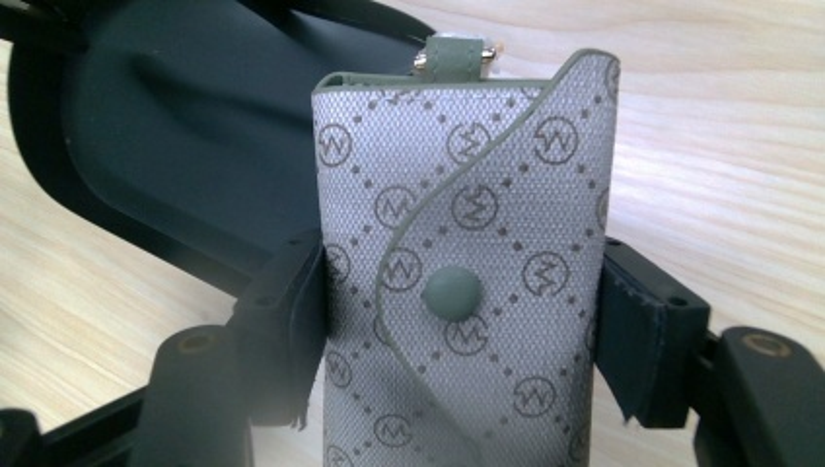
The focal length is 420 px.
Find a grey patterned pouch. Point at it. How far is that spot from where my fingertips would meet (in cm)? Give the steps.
Where the fingertips would meet: at (445, 257), depth ≈ 11.2 cm
Grey patterned pouch: at (467, 283), depth ≈ 6.9 cm
Ahead = object depth - fingertip depth = 6.9 - 11.2 = -4.3 cm
Right of the fingertips ≈ 0.0 cm
Down from the fingertips ≈ 0.2 cm
Distance = √(ahead² + right² + down²) = √((-4.3)² + 0.0² + 0.2²) = 4.3 cm
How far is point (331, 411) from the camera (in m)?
0.08
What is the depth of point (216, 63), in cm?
24.1
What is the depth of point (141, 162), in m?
0.26
